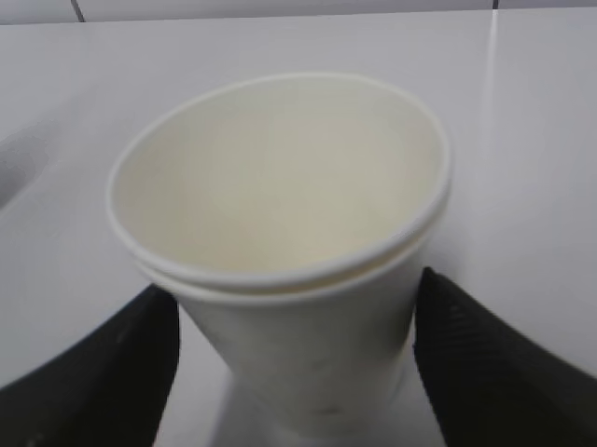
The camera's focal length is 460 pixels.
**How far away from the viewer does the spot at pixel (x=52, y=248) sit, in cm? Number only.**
21.9

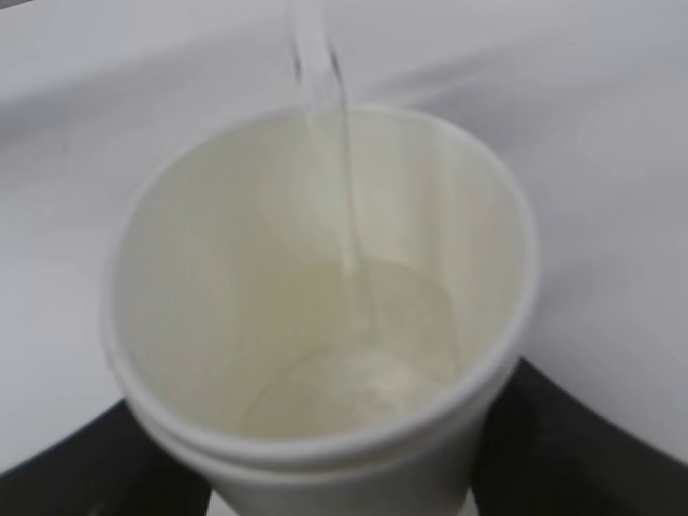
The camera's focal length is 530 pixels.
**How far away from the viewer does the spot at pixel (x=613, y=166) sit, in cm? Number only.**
25.8

